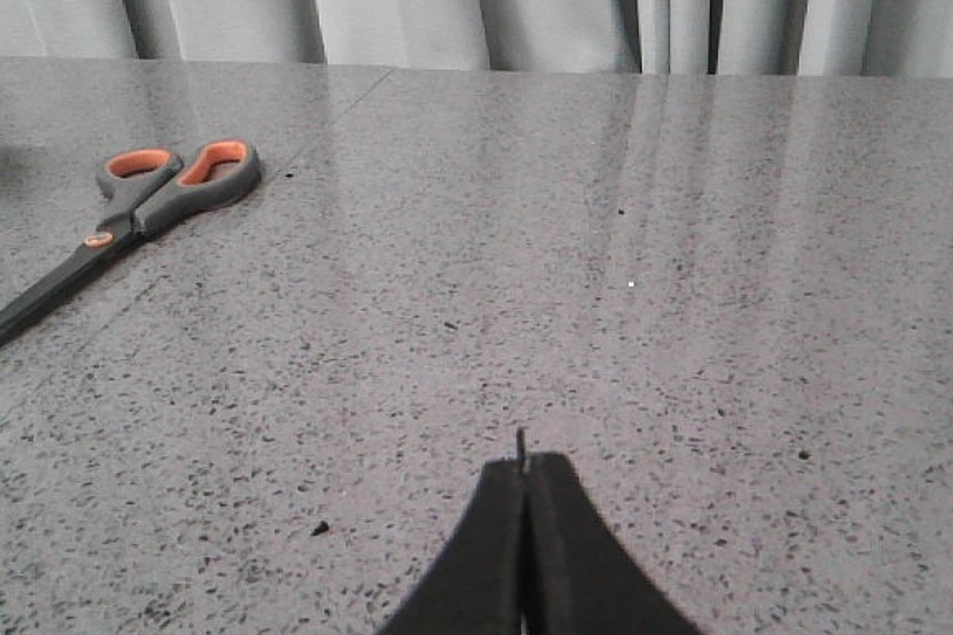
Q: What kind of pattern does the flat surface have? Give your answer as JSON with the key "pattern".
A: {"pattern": "speckled"}
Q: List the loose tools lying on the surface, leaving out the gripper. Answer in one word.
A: Scissors
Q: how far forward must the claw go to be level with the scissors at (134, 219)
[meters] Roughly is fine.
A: 0.25 metres ahead.
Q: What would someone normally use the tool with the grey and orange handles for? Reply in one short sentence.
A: It is normally used for cutting things like paper or tape.
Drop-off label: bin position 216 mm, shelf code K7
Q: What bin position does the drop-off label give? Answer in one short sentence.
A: The label gives a bin position of 216 mm.
